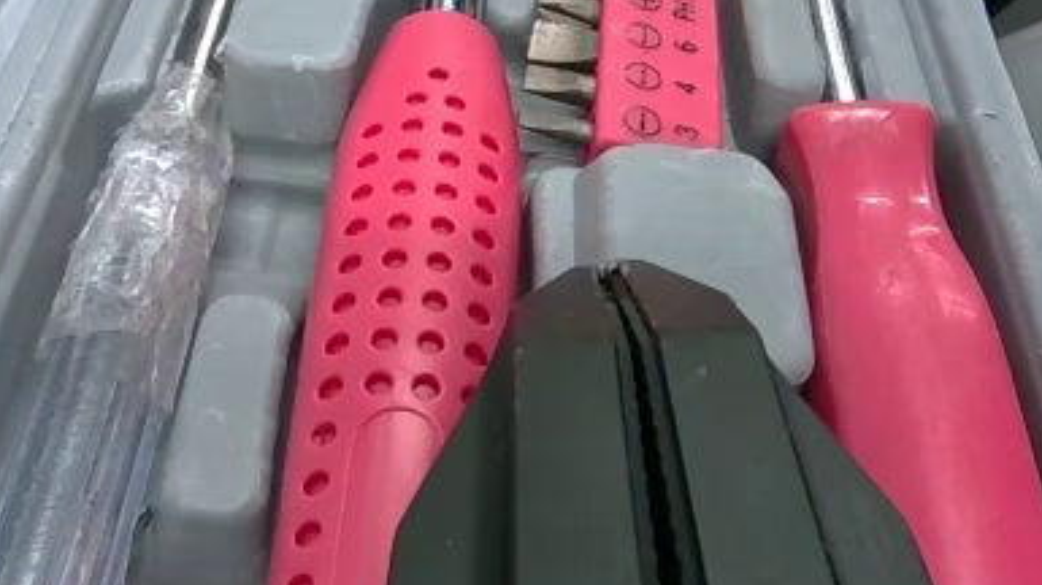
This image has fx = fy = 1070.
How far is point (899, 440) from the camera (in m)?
0.101
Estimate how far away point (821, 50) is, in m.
0.141
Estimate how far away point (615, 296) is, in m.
0.096
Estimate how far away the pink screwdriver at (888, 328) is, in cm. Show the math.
Real size ≈ 1.8 cm
Edge pixels: (816, 348), (986, 301)
Size in the image = √((986 - 816)² + (348 - 301)²) = 176 px
Depth = focal length · real size / size in the image = 1070 · 1.8 / 176 = 10.9 cm
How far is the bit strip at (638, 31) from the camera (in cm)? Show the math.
Real size ≈ 2.4 cm
Edge pixels: (531, 38), (718, 26)
Size in the image = √((718 - 531)² + (38 - 26)²) = 187 px
Depth = focal length · real size / size in the image = 1070 · 2.4 / 187 = 13.7 cm
